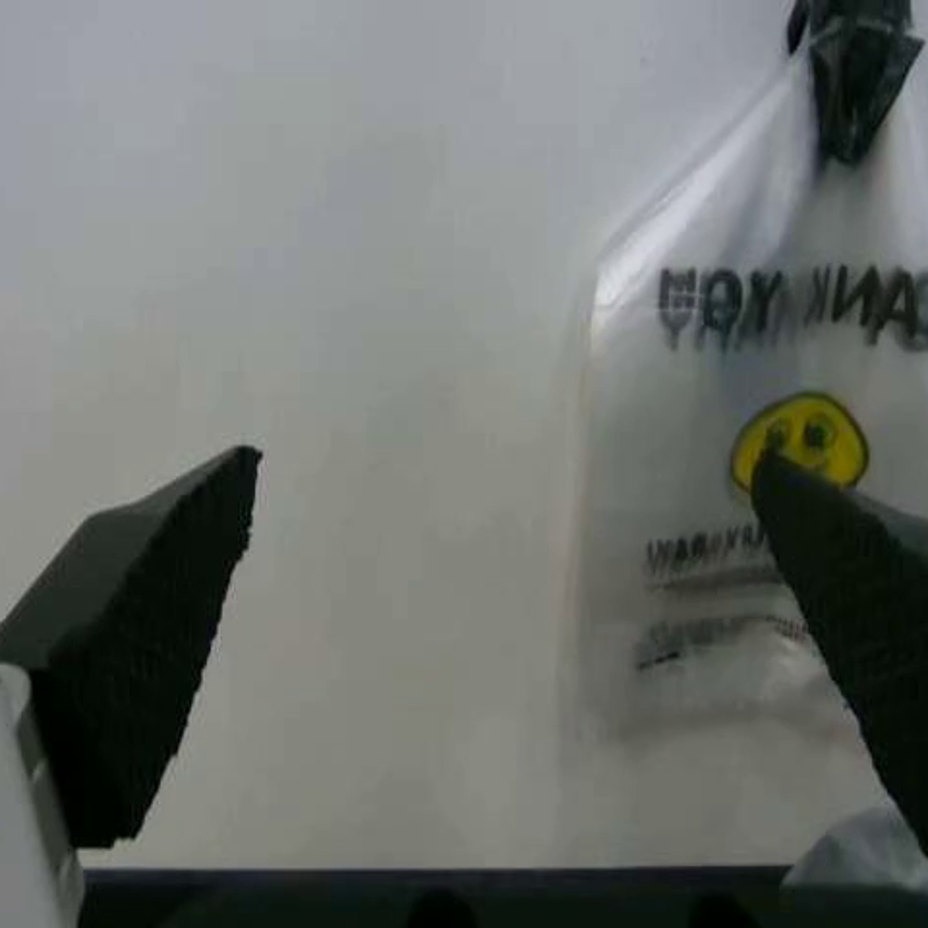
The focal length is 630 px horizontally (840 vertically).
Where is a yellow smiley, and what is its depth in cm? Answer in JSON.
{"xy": [812, 430], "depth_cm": 45.9}
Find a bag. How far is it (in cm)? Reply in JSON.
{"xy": [805, 304], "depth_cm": 42.7}
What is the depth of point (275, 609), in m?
0.487
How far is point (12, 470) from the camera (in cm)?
45.1
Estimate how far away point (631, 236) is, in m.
0.418
